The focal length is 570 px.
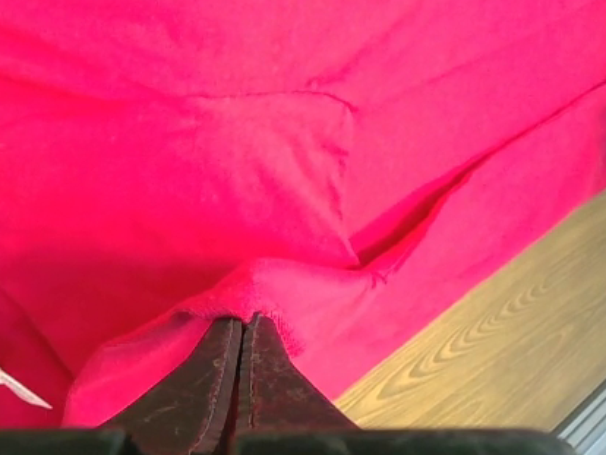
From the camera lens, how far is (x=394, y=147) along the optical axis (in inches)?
14.11

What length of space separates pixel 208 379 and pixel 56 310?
0.154 meters

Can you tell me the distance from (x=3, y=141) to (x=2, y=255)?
0.041m

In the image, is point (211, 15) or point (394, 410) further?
point (394, 410)

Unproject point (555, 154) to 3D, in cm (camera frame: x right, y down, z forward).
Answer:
(21.4, -6.1, 50.2)

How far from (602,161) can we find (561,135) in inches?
3.75

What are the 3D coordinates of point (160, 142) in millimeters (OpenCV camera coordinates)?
(-60, -35, 240)

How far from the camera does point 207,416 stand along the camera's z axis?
0.080m

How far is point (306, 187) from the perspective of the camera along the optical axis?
0.307 m

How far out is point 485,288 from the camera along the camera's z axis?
47.3cm

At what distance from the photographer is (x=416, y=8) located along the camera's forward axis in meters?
0.347

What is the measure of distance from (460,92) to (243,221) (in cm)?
19.8

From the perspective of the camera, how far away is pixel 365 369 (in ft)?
1.213

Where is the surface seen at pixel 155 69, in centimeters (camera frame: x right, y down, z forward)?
(-5.9, -6.3, 23.1)

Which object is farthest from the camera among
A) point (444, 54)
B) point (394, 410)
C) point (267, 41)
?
point (394, 410)

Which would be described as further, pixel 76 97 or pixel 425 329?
pixel 425 329

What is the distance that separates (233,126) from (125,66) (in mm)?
61

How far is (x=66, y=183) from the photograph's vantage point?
21.3 cm

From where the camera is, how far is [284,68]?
285 millimetres

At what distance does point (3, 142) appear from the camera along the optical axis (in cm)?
19.4

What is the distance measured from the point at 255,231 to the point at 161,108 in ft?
0.258

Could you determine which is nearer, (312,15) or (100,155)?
(100,155)

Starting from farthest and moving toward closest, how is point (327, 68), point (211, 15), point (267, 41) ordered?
point (327, 68), point (267, 41), point (211, 15)
